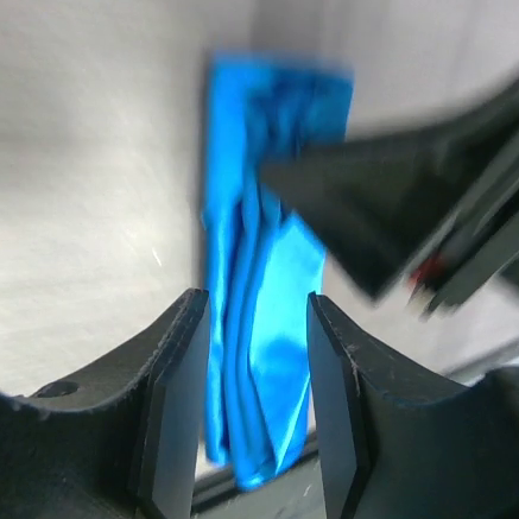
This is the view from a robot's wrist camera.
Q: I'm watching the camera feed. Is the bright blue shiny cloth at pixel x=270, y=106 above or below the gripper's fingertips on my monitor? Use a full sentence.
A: The bright blue shiny cloth at pixel x=270, y=106 appears above the gripper's fingertips in the camera image.
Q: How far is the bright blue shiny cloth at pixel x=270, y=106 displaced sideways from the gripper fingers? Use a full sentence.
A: To line the gripper up with the bright blue shiny cloth, it needs to move 0.6 centimeters to the right.
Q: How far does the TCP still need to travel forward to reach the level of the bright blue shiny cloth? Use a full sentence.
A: Along where the gripper points, the separation between its tips and the bright blue shiny cloth is 10.8 centimeters.
